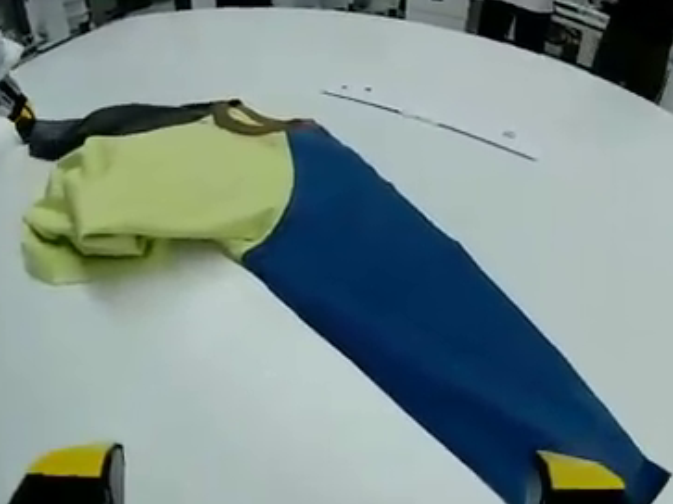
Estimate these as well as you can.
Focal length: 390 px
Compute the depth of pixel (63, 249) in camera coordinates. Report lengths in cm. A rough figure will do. 27 centimeters.
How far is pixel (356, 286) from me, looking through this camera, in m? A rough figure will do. 0.25 meters.
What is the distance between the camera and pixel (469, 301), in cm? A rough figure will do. 25 centimeters.
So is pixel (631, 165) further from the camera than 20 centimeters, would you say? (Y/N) Y.
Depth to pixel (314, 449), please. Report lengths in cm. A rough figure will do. 18 centimeters.
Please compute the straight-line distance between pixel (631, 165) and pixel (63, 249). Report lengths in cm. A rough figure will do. 65 centimeters.
